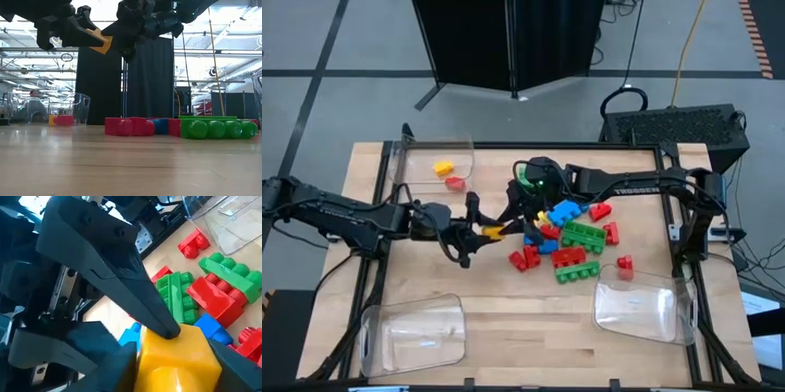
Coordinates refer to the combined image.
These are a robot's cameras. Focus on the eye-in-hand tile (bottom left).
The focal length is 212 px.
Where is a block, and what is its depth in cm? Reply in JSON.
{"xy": [175, 374], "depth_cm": 7.7}
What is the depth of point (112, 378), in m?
0.066
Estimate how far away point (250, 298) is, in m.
0.301
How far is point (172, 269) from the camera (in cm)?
49.3
